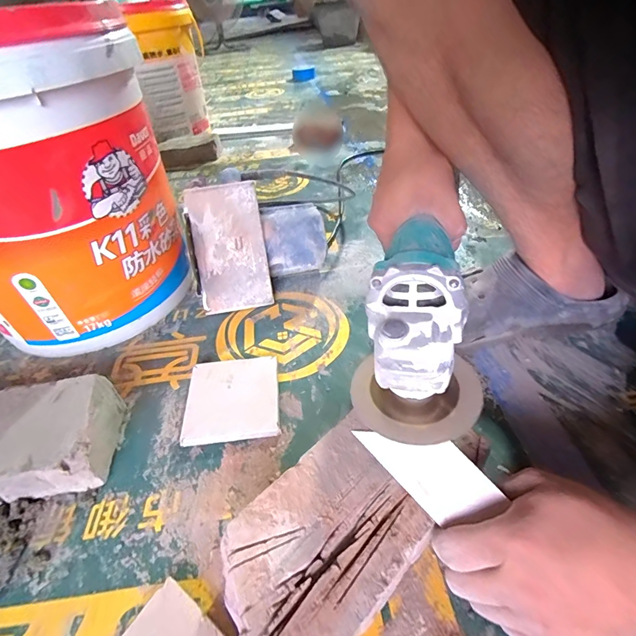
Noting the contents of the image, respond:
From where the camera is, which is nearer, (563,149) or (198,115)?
(563,149)

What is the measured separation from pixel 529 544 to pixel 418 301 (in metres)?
0.156

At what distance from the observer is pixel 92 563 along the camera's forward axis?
30.6 centimetres

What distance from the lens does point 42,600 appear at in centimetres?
29.0

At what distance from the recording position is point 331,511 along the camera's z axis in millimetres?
281

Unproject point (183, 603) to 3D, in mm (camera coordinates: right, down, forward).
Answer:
(-98, 206, 277)

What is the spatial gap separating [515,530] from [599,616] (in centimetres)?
5.5

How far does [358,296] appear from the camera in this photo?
0.530 metres

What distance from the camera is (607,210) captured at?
0.293 m

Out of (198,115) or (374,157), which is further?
(198,115)

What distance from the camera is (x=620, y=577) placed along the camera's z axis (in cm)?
21.5

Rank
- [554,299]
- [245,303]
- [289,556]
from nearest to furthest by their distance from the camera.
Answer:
[289,556]
[554,299]
[245,303]

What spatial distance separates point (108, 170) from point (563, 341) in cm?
54.3

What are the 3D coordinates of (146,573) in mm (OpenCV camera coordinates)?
(-136, 200, 299)

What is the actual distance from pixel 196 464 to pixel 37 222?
287mm

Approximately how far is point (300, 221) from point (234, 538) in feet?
1.288

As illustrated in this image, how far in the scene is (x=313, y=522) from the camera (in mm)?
276

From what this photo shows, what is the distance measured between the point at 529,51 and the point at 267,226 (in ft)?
1.183

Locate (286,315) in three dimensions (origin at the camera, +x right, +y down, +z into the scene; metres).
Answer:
(-0.043, -0.004, 0.510)

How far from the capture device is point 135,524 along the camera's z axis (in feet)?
1.072

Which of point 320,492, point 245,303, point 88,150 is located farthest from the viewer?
point 245,303

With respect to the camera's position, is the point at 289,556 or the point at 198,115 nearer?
the point at 289,556

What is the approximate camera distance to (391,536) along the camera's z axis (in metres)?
0.267
